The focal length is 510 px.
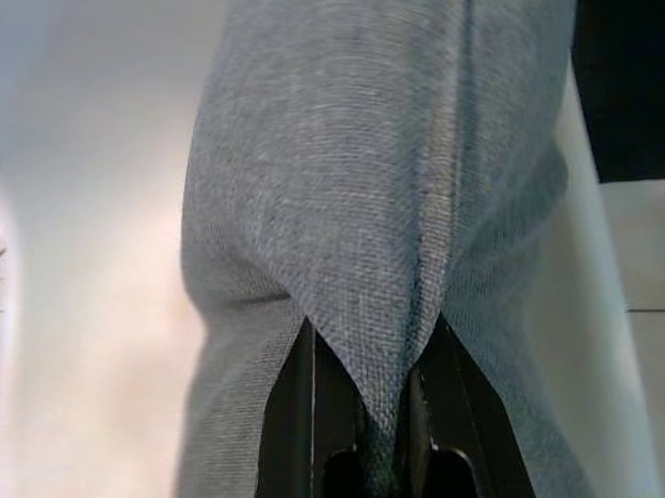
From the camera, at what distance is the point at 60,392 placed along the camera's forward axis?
0.415 meters

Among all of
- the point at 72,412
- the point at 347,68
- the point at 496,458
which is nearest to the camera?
the point at 496,458

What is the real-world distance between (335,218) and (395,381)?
26mm

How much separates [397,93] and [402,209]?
2.4 cm

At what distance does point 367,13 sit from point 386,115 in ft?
0.087

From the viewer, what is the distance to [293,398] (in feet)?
0.235

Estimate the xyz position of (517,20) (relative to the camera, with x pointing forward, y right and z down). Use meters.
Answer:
(0.103, 0.038, -0.047)

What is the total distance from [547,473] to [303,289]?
0.075m

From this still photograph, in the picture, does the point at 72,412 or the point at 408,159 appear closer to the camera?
the point at 408,159

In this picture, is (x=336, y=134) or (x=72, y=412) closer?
(x=336, y=134)

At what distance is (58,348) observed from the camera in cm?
42.3

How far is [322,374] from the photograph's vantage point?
73 millimetres

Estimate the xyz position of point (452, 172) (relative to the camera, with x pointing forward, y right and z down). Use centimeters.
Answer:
(8.5, 2.0, -1.3)

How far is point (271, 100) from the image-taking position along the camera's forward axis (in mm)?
103

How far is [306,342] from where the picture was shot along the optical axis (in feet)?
0.253

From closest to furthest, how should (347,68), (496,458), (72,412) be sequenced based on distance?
(496,458) → (347,68) → (72,412)

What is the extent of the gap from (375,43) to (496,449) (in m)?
0.072

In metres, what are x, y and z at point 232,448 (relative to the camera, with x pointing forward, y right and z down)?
(0.100, -0.020, 0.039)

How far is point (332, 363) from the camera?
75 mm

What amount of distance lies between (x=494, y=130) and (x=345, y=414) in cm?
5.8

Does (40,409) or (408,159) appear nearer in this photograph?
(408,159)

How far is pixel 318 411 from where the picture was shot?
0.069 metres

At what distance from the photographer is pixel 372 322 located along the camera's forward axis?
0.074 metres
